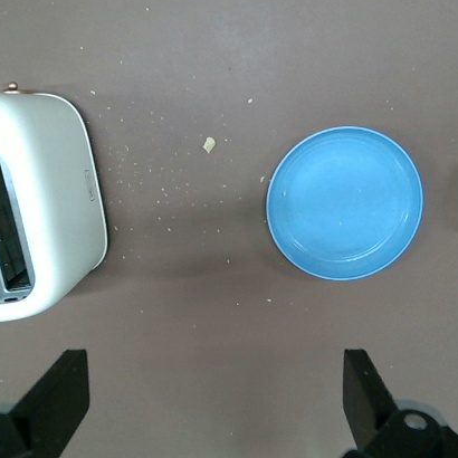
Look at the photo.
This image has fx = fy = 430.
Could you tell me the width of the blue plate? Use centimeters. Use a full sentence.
The blue plate measures 19.8 centimeters across.
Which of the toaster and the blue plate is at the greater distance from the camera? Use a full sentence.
In terms of distance to the camera, between the toaster and the blue plate the larger belongs to the blue plate.
